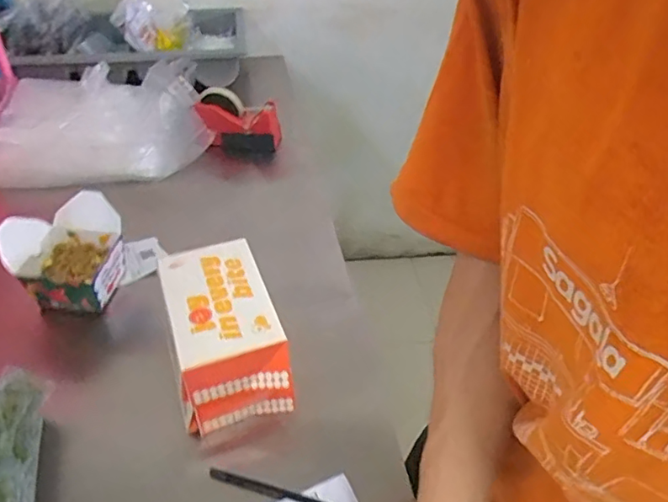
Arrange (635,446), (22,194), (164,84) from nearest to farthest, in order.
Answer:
(635,446) → (22,194) → (164,84)

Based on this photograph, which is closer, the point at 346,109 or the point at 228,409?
the point at 228,409

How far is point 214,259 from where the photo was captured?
0.66 meters

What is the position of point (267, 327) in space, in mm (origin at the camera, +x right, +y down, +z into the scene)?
(-71, 81, 581)

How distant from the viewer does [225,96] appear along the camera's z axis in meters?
1.03

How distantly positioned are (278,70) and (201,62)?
22.6 centimetres

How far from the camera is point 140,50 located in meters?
1.18

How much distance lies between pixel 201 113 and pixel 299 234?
0.36 meters

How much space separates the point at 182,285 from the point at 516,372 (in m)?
0.41

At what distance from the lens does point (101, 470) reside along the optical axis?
0.84 metres

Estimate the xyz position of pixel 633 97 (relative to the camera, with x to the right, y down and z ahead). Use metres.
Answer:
(0.119, -0.061, 0.218)

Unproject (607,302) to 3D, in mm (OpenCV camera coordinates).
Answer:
(123, 23, 246)

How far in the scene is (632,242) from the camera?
0.23 metres

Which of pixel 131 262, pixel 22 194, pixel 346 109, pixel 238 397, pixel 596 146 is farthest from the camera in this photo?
pixel 346 109

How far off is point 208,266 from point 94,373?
0.32m

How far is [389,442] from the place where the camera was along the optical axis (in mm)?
1286

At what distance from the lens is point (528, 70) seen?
0.867 ft

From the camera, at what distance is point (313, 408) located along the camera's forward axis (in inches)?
48.73

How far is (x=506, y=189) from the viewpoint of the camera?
0.31m

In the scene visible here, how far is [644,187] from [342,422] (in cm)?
113.2

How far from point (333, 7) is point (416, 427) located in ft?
3.45

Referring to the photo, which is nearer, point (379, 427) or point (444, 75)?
point (444, 75)

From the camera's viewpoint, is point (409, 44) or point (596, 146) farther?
point (409, 44)
